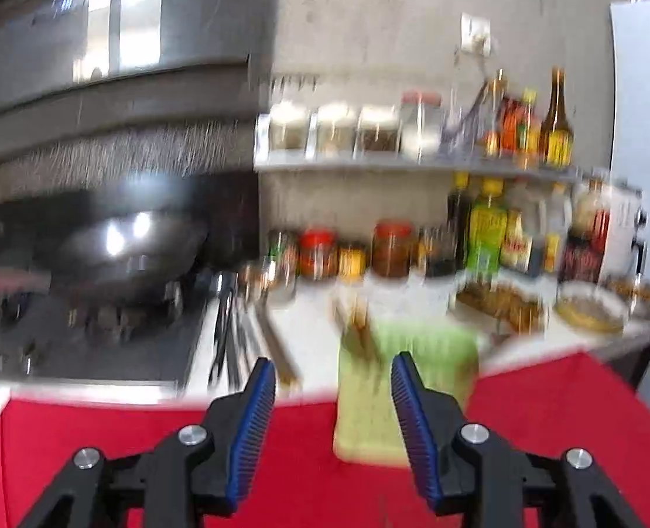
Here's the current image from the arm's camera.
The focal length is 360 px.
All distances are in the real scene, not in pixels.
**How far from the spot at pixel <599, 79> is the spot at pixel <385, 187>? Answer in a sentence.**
The distance of the spot at pixel <385, 187> from the spot at pixel <599, 79> is about 32.6 inches.

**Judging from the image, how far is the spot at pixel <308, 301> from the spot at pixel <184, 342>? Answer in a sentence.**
The vector from the spot at pixel <308, 301> to the spot at pixel <184, 342> has a length of 10.9 inches.

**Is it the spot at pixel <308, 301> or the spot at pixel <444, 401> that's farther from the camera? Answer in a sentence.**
For the spot at pixel <308, 301> versus the spot at pixel <444, 401>, the deeper object is the spot at pixel <308, 301>.

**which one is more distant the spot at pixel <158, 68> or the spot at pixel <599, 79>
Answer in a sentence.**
Comparing the spot at pixel <158, 68> with the spot at pixel <599, 79>, the object at greater depth is the spot at pixel <599, 79>.

